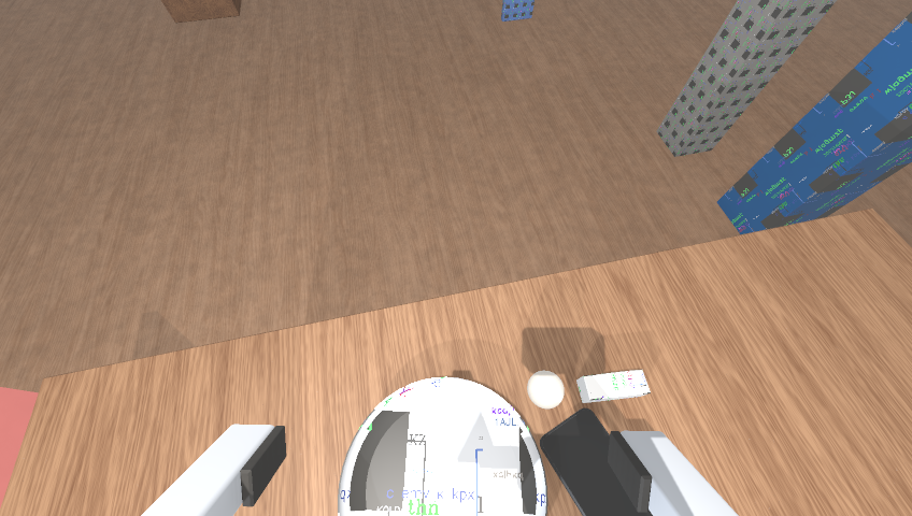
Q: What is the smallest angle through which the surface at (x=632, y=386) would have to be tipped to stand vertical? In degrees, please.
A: 90
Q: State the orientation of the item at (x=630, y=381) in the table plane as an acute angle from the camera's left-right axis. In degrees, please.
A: 6
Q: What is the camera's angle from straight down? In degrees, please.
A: 29
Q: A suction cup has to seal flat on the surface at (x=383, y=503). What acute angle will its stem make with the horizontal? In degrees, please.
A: 90
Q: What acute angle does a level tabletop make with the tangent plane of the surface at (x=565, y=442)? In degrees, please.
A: 0
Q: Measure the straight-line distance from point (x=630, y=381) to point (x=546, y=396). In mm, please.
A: 99
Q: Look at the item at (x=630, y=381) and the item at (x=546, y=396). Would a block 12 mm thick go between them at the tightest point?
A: yes
